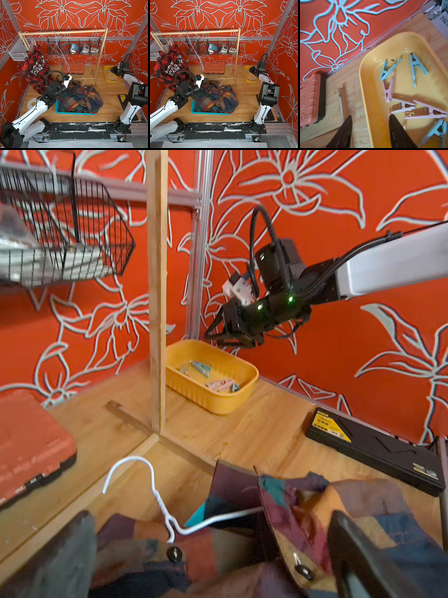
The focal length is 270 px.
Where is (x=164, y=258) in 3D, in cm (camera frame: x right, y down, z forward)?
(-7.9, -14.2, 35.0)

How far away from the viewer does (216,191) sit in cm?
73.0

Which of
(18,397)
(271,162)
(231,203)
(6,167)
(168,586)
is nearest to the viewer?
(168,586)

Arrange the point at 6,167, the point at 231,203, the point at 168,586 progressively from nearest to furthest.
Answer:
the point at 168,586 < the point at 6,167 < the point at 231,203

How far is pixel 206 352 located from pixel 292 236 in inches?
13.69

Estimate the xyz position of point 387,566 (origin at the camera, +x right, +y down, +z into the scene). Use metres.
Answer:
(0.041, 0.046, 0.070)

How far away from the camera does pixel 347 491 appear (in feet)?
0.83

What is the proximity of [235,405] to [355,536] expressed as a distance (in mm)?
531

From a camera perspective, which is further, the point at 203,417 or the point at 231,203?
the point at 231,203

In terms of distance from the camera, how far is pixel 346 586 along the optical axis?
3.08 inches

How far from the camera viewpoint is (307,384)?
783 mm

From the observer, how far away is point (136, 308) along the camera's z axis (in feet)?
2.32

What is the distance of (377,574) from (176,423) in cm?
52.2

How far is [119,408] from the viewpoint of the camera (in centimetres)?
55.3

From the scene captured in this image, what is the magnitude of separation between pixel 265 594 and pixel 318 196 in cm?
69.1

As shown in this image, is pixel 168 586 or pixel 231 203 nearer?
pixel 168 586

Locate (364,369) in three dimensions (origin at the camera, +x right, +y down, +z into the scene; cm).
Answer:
(35.0, -1.1, 68.7)

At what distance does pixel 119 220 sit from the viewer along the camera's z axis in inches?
22.48

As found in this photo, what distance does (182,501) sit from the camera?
1.393 ft

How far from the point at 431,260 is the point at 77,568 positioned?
41.0 centimetres

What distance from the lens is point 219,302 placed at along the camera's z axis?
852 mm

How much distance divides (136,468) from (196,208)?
0.65 meters

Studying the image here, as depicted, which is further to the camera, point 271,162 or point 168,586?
point 271,162
